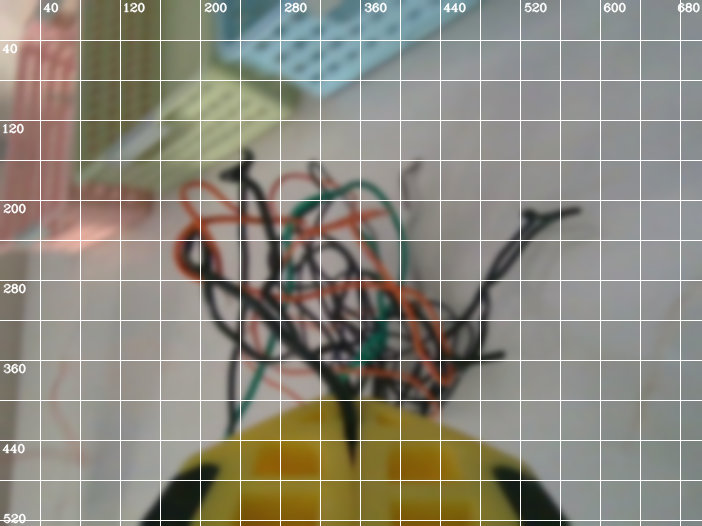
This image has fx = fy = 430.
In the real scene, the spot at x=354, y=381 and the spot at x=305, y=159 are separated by 16.0 cm, point to point.
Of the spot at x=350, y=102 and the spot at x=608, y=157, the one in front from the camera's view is the spot at x=608, y=157.
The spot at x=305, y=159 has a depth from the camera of 31.1 cm.
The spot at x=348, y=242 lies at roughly 27.6 cm from the camera.
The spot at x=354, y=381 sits 24.9 cm from the camera.
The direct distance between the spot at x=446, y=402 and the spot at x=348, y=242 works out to 11.3 cm.
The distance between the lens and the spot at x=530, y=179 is 20.9 cm.
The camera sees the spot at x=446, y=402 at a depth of 22.1 cm.
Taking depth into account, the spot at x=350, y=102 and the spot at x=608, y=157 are 16.4 cm apart.
